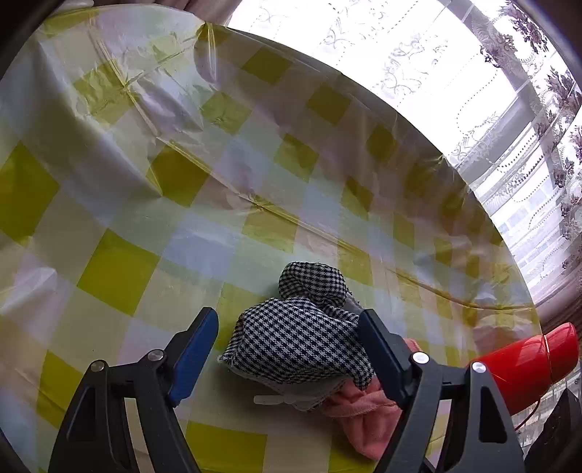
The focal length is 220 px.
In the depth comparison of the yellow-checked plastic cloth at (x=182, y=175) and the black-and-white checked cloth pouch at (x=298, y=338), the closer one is the black-and-white checked cloth pouch.
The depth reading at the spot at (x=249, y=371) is 12 centimeters.
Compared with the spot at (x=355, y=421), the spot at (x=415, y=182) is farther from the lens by 23 centimeters.
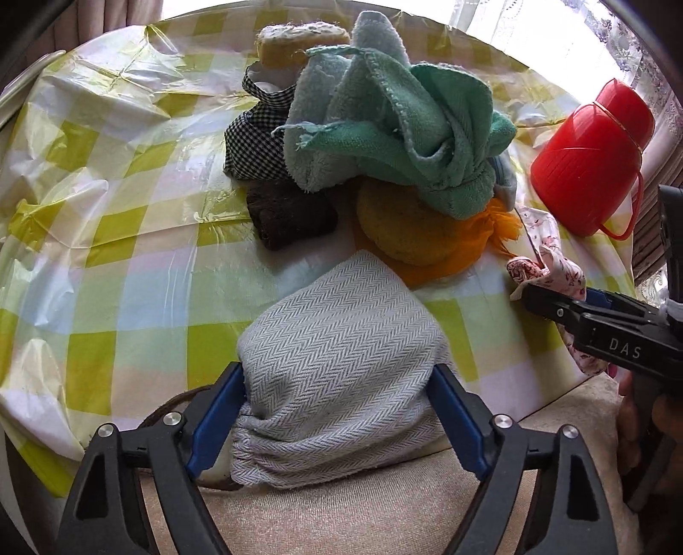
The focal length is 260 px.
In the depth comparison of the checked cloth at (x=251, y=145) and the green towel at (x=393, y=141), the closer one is the green towel.
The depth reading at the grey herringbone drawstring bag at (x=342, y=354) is 10 centimeters.
